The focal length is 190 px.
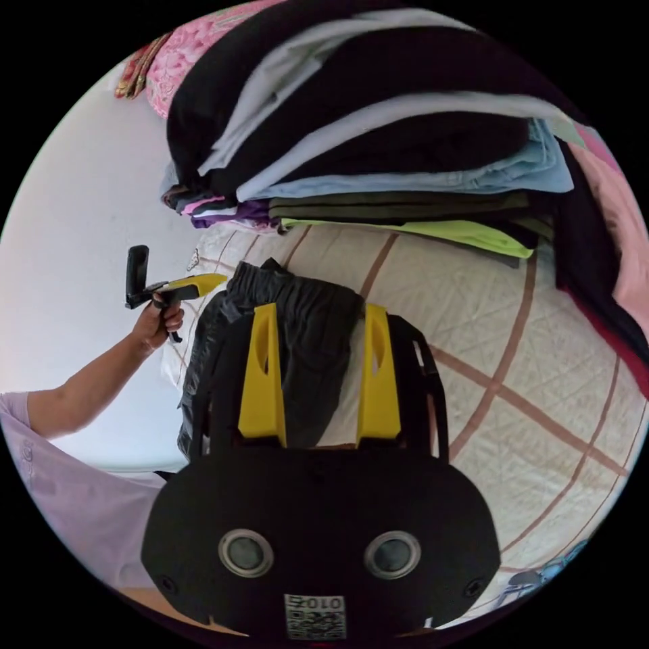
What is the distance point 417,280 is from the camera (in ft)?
0.743

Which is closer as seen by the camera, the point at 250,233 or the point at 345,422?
the point at 345,422

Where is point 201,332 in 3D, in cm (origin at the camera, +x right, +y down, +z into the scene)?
(-25.8, 0.3, 34.6)

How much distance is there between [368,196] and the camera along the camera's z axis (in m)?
0.172

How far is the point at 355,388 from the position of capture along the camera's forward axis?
0.806ft

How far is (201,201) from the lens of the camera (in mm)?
322

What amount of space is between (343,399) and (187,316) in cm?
76.7

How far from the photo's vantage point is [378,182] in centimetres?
14.2

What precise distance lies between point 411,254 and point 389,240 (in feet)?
0.149

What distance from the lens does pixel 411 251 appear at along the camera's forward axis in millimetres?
238

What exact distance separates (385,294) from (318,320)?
10.5cm

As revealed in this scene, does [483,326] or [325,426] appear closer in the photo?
[483,326]

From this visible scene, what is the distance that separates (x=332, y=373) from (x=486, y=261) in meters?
0.243

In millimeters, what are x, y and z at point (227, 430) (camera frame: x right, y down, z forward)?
(-36, 36, 58)

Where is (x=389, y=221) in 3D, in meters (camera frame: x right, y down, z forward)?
(0.069, -0.118, 0.176)

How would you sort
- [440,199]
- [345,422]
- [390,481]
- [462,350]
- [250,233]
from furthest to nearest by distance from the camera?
[250,233] → [345,422] → [462,350] → [440,199] → [390,481]

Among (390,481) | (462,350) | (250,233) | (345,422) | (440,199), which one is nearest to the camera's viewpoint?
(390,481)

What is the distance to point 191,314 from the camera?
0.661 m

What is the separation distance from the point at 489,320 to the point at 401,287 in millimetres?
120

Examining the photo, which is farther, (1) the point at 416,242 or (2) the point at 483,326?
(1) the point at 416,242

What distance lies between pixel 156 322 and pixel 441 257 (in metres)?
0.463

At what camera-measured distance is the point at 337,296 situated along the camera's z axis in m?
0.219

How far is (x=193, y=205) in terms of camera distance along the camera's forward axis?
349 millimetres
